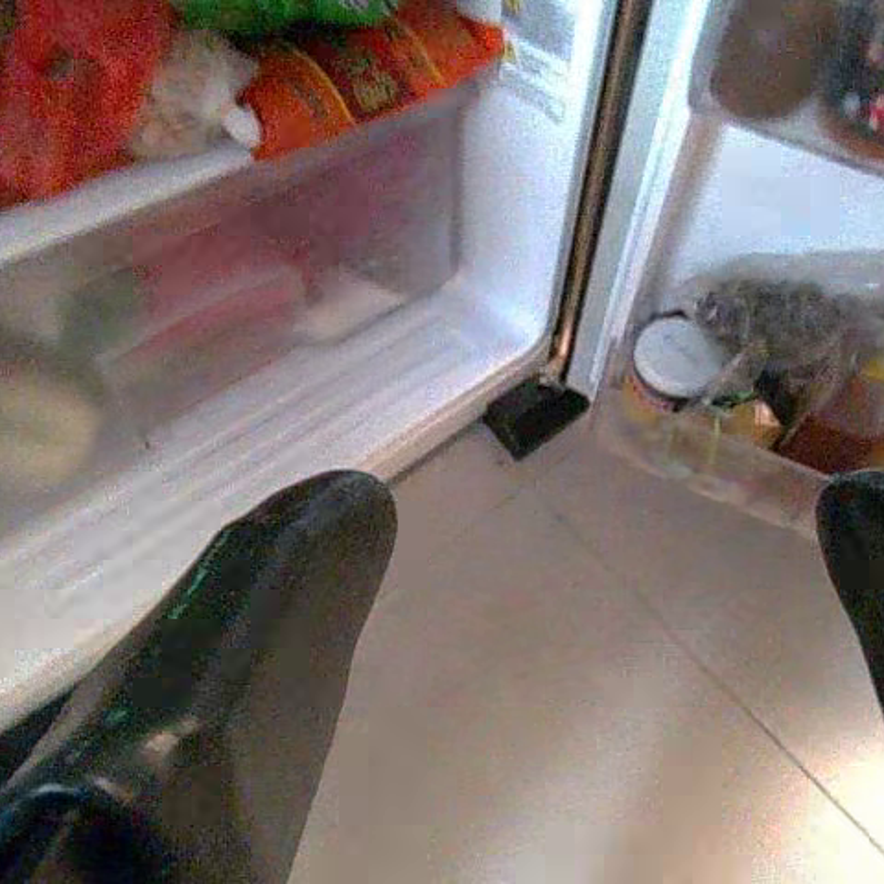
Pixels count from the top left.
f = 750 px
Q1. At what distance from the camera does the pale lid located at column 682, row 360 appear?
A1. 623 millimeters

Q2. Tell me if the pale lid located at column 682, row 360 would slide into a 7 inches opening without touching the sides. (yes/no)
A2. yes

